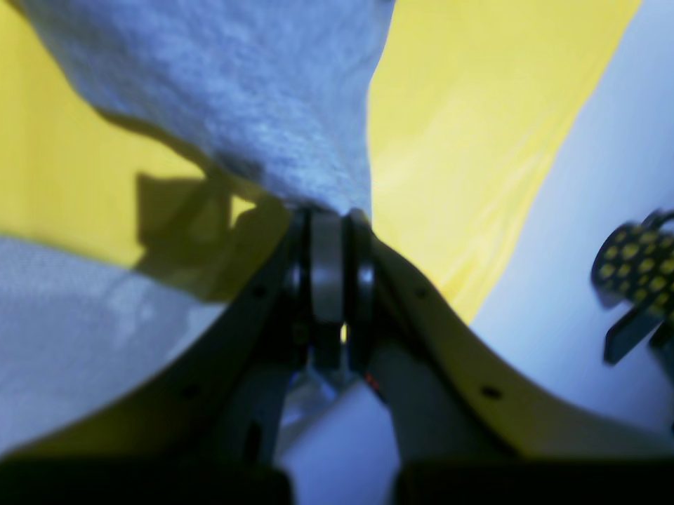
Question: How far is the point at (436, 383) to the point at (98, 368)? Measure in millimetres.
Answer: 203 mm.

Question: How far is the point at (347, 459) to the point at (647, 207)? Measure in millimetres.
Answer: 448 mm.

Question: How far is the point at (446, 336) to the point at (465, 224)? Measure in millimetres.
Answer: 232 mm.

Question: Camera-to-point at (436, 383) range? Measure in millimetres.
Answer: 63 mm.

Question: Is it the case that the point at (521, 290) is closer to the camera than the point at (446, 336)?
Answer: No.

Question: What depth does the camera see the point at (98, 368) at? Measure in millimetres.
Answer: 203 mm.

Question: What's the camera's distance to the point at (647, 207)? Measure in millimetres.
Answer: 457 mm.

